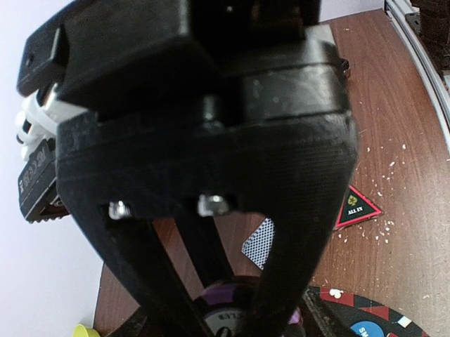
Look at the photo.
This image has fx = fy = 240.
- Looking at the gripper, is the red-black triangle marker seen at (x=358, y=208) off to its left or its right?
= right
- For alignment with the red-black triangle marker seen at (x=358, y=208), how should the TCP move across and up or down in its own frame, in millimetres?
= 154 right; 62 down
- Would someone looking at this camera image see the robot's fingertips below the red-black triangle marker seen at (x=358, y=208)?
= yes
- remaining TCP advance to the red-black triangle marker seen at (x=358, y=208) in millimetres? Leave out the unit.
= 161
